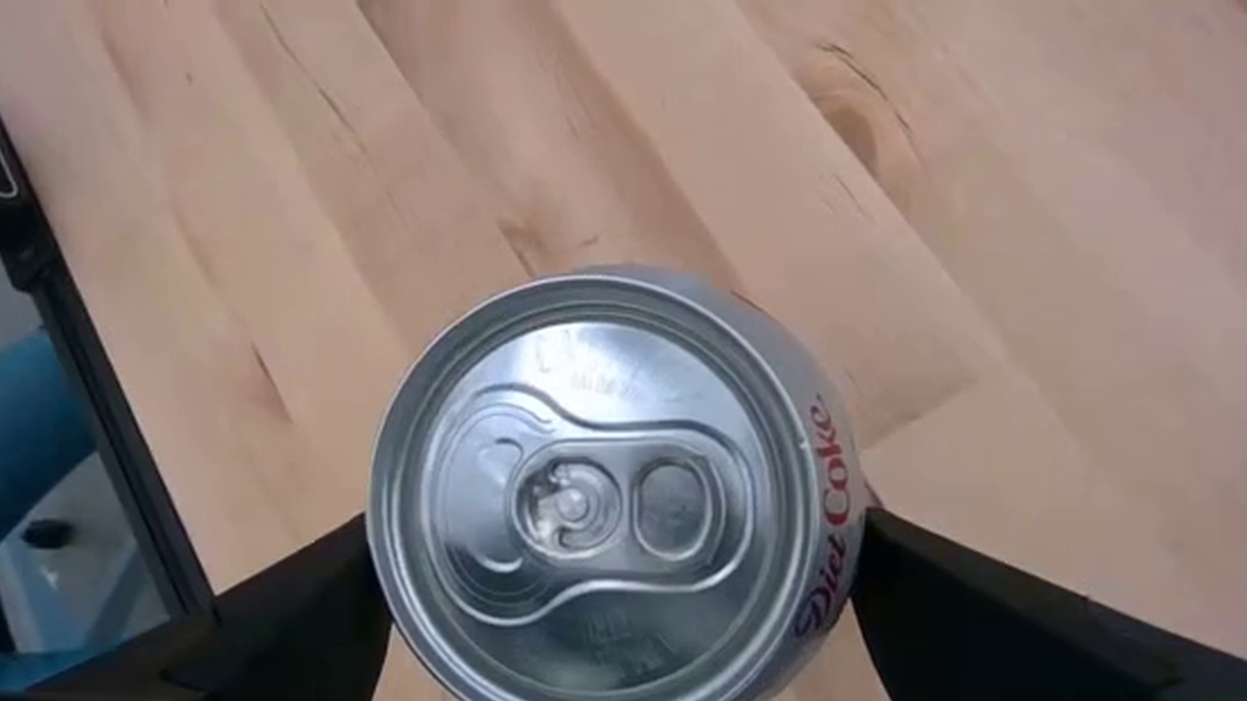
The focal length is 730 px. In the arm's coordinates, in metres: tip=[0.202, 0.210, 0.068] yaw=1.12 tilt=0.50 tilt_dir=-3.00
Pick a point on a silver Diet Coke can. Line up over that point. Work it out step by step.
Silver Diet Coke can: at (614, 509)
Where the gripper would land: (633, 535)
Error right in the image: about 0.003 m
Error up in the image: about 0.006 m
Image right, in the arm's axes = (cos(yaw), sin(yaw)) = (cos(1.12), sin(1.12)) = (0.436, 0.900)
Image up, in the arm's axes = (-sin(yaw), cos(yaw)) = (-0.900, 0.436)
Move = error right * image right + error up * image up = 0.003 * (0.436, 0.900) + 0.006 * (-0.900, 0.436) = (-0.004, 0.005) m
Goal = tip + move = (0.202, 0.210) + (-0.004, 0.005) = (0.198, 0.215) m
Distance to move = sqrt((-0.004)^2 + 0.005^2) = 0.006 m
Lined up already (within 0.02 m)? 0.006 < 0.02, so yes
